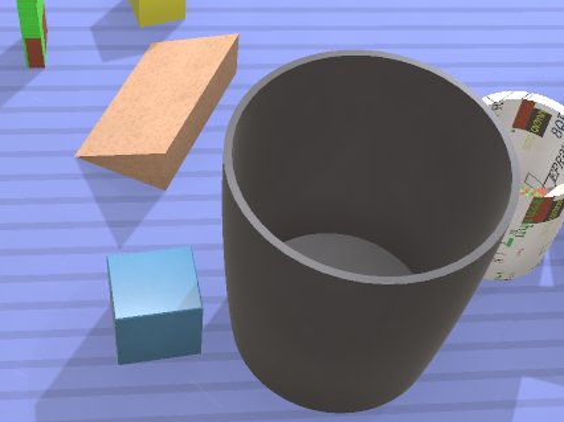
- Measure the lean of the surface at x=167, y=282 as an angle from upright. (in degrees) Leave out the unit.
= 90
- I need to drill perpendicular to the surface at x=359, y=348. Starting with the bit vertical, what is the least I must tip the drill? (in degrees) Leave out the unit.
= 87
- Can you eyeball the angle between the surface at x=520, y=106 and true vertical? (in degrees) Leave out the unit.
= 1
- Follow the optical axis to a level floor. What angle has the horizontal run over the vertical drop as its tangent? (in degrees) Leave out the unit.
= 36
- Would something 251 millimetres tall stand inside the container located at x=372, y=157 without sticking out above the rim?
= no
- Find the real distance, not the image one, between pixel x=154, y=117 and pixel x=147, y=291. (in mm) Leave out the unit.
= 126
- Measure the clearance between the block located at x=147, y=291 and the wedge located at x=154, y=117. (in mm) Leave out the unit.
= 65
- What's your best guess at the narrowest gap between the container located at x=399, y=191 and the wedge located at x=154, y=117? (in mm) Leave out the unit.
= 60
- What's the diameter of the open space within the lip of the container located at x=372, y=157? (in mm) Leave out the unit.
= 113
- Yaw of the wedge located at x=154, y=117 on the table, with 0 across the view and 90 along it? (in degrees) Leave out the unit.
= 68
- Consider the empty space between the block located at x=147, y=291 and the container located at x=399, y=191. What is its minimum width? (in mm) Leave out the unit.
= 12
